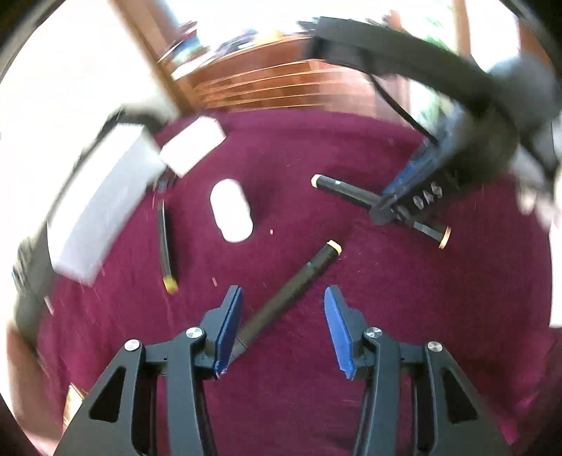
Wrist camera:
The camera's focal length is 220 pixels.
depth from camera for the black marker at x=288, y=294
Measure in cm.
18.5 cm from the camera.
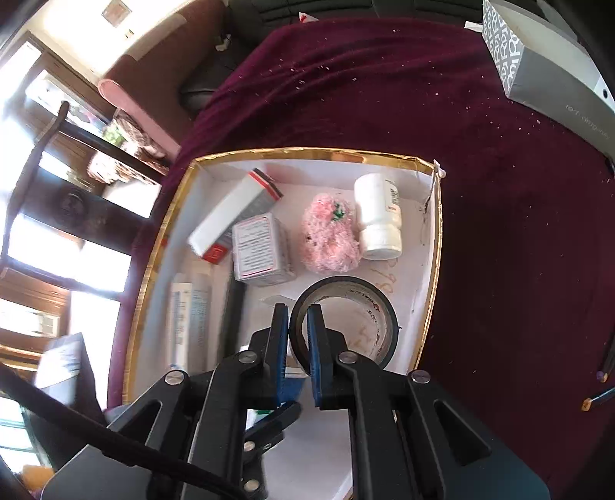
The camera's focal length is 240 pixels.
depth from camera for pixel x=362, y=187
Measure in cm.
15.9 cm from the camera.
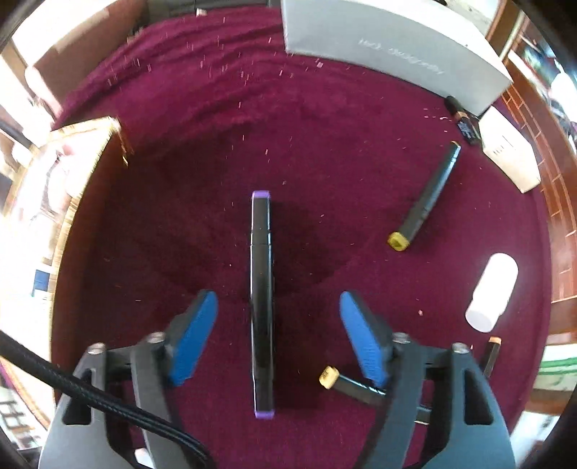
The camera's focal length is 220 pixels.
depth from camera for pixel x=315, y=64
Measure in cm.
21.5 cm from the camera.
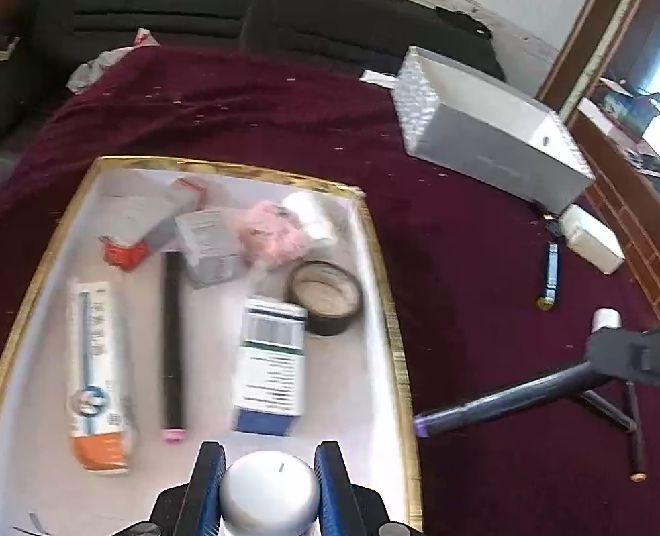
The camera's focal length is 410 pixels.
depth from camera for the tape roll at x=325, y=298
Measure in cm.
32.1 cm from the camera.
